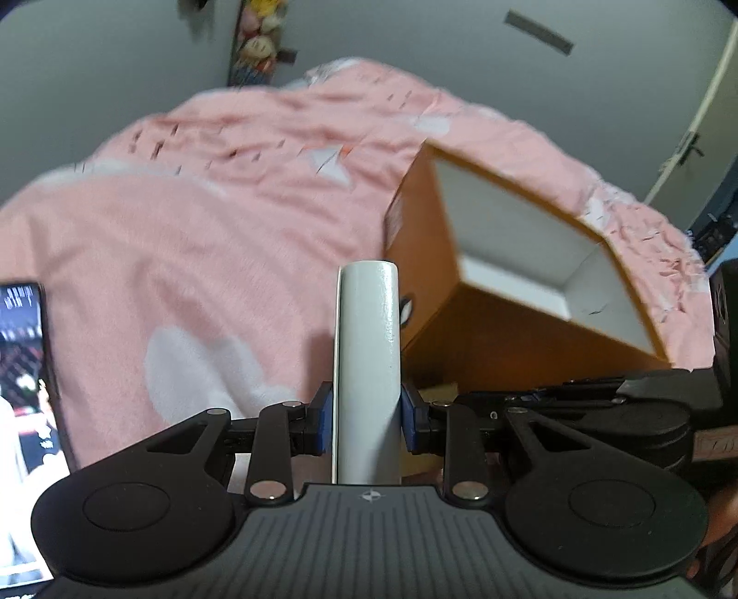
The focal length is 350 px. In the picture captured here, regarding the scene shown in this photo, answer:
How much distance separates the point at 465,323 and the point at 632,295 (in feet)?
0.96

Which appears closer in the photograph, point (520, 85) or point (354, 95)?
point (354, 95)

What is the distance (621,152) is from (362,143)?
6.723ft

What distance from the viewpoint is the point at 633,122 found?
1.39 m

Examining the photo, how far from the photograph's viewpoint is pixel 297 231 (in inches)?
11.80

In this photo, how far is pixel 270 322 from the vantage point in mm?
195

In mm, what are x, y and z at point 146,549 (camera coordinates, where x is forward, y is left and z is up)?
(36, 36, -40)

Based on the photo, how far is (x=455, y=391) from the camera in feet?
0.86

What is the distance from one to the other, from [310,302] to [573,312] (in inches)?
15.39

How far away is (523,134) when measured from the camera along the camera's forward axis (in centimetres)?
60.1

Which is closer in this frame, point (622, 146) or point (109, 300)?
point (109, 300)

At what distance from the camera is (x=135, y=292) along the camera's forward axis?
13.9 centimetres

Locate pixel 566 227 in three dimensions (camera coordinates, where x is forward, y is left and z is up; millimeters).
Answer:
(390, -258, 104)

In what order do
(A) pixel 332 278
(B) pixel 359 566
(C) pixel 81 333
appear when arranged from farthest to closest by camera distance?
(A) pixel 332 278 → (C) pixel 81 333 → (B) pixel 359 566

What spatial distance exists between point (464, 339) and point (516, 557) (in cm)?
19.0

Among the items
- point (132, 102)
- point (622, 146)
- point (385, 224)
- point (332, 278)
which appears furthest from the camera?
point (622, 146)

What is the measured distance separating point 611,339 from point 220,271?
11.20 inches

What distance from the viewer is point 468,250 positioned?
0.43 meters

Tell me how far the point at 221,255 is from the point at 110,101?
4.396 feet

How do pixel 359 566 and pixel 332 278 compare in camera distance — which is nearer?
pixel 359 566

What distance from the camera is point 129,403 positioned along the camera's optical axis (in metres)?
0.11

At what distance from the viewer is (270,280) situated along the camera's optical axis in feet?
0.70

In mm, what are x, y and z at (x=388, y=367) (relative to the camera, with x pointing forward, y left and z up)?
(140, -7, -25)
